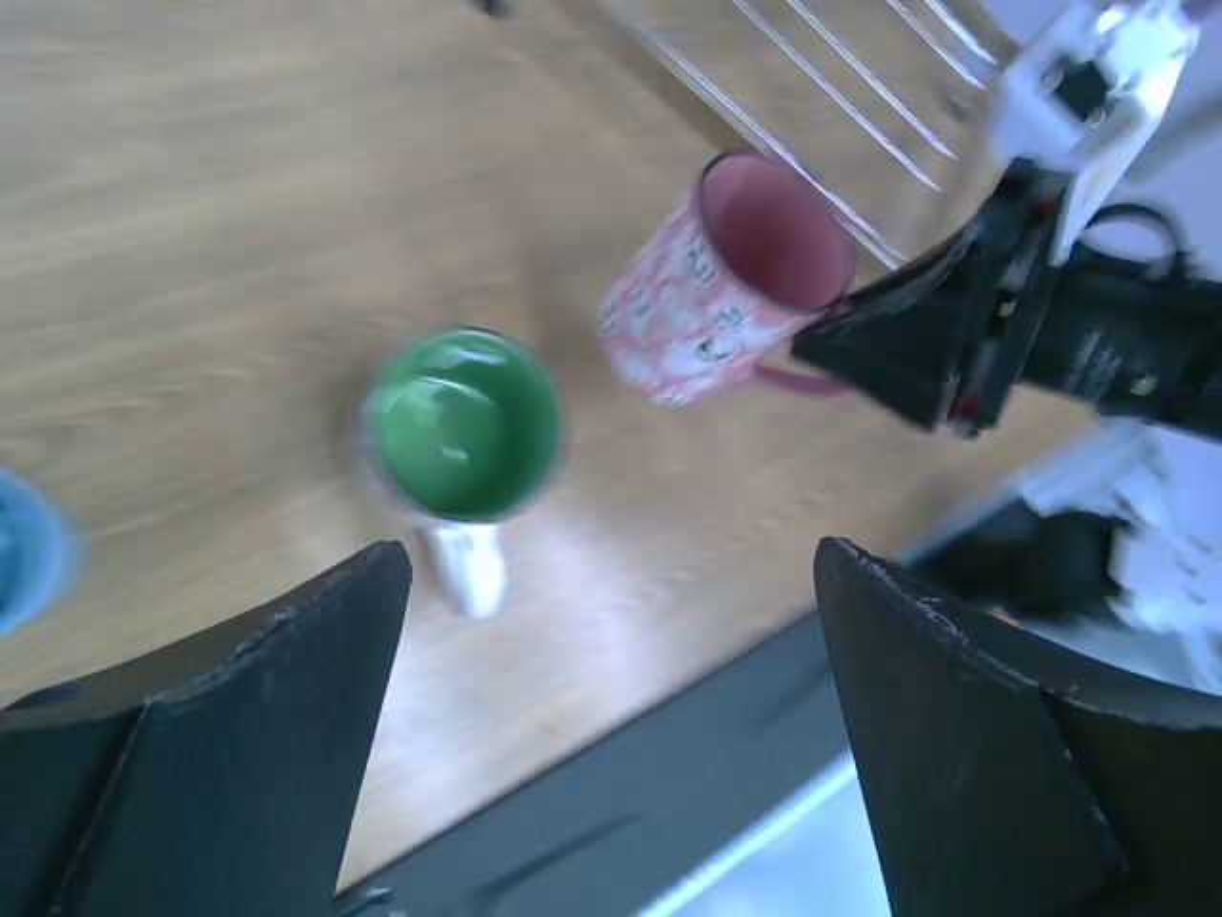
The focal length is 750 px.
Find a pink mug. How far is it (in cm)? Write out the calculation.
Position in the image: (680, 287)
Endpoints: (726, 153), (726, 384)
Span in the image = 384 − 153 = 231 px
Actual span ≈ 11.3 cm
Distance = focal length × actual span / span in the image = 750 × 11.3 / 231 = 36.7 cm
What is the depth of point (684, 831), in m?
0.506
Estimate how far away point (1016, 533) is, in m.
0.643
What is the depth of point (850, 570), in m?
0.125
